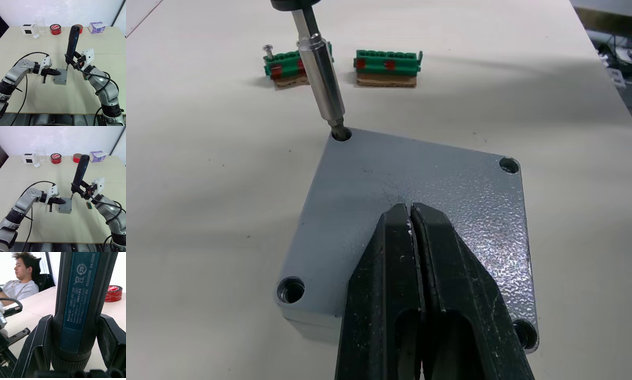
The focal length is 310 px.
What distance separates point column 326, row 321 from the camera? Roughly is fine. approximately 91 millimeters
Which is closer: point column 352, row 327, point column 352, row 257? point column 352, row 327
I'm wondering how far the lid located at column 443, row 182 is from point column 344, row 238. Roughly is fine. approximately 42 millimeters
